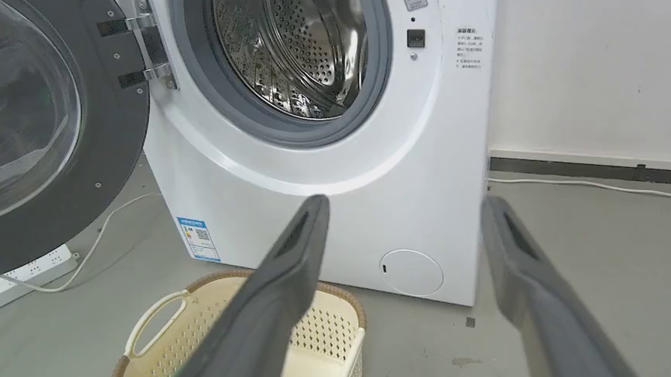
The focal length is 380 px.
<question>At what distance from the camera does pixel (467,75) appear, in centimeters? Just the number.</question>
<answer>44.2</answer>
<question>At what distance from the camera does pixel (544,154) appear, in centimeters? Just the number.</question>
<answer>98.4</answer>
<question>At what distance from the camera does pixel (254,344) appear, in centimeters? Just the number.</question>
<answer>7.3</answer>
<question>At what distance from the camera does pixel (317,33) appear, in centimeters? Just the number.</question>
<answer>89.6</answer>
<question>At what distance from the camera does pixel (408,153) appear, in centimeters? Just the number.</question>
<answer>53.2</answer>
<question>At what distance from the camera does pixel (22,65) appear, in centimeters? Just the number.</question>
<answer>51.2</answer>
